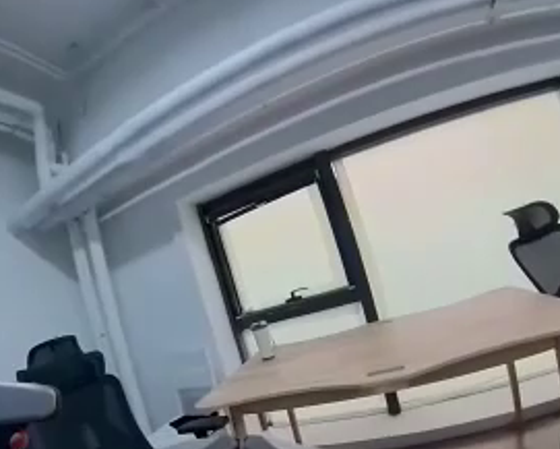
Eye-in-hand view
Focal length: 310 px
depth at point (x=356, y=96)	1.7 m
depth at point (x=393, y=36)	1.3 m
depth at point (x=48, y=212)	1.8 m
